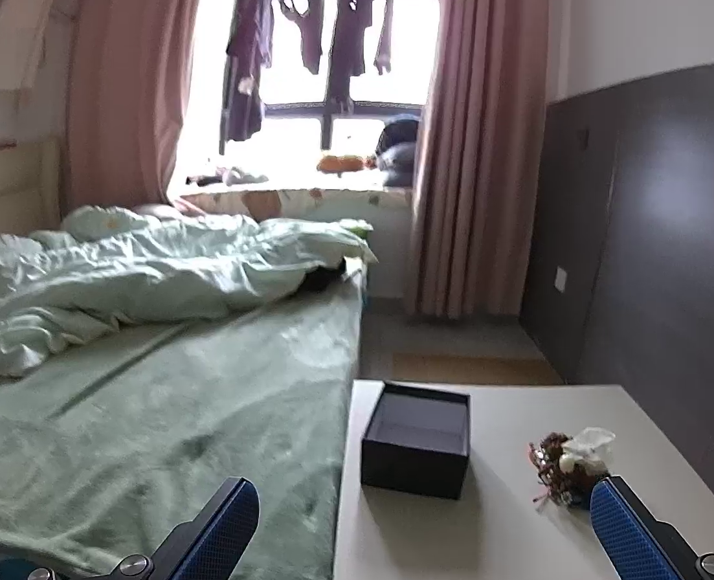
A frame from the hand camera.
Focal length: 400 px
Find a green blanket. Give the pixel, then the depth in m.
114,431, 0.42 m
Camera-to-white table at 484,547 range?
0.28 m
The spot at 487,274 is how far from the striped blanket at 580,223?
Striped blanket not found
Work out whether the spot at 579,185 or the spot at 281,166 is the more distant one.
The spot at 281,166
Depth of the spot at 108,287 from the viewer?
0.77 m
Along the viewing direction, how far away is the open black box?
0.33 m
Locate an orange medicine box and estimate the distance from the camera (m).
No orange medicine box in this image
